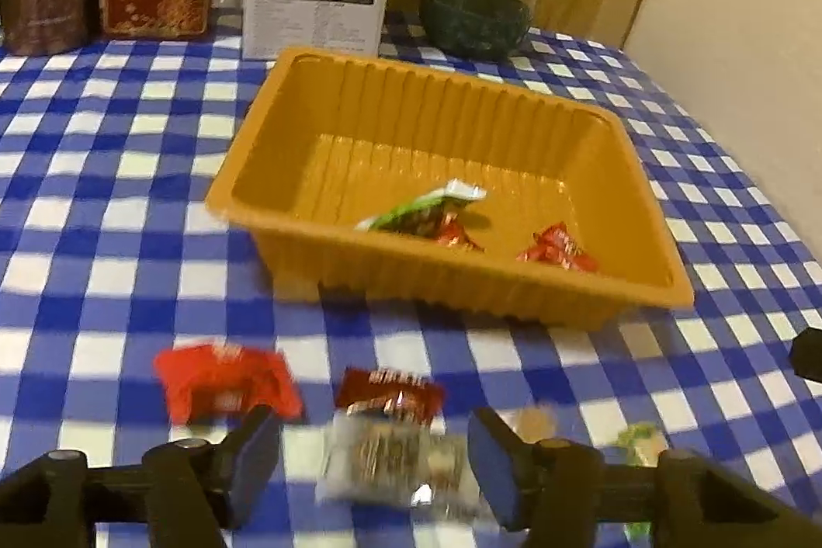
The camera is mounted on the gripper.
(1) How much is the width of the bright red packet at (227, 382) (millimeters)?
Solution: 35 millimeters
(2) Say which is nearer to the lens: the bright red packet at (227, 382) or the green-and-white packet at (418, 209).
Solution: the bright red packet
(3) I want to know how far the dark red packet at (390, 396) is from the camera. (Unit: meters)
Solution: 0.29 meters
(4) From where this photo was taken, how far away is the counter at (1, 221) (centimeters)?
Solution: 33 centimeters
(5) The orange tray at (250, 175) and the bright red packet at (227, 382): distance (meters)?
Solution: 0.12 meters
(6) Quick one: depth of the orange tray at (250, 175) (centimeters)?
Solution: 32 centimeters
